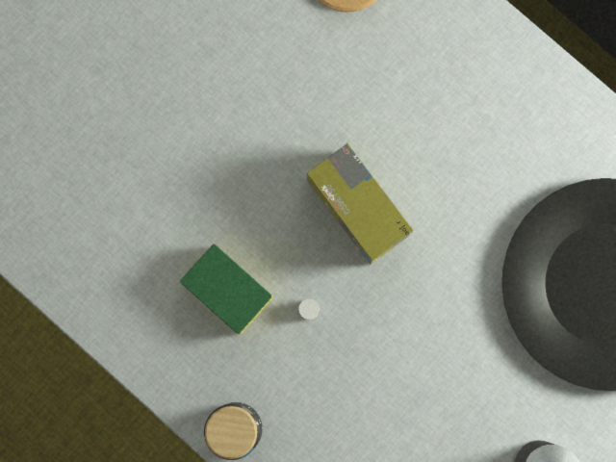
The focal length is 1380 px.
[INFO] Euclidean the jar at (233, 430)–the box at (358, 203): 0.31 meters
[INFO] camera-to-cap at (309, 309) distance: 1.70 meters
[INFO] distance from the sponge at (226, 289) to the surface at (573, 341): 0.43 meters
[INFO] depth at the sponge at (226, 289): 1.69 meters
